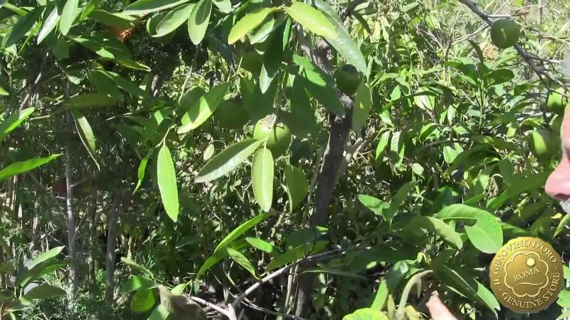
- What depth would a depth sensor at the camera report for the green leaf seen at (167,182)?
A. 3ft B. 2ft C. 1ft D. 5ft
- D. 5ft
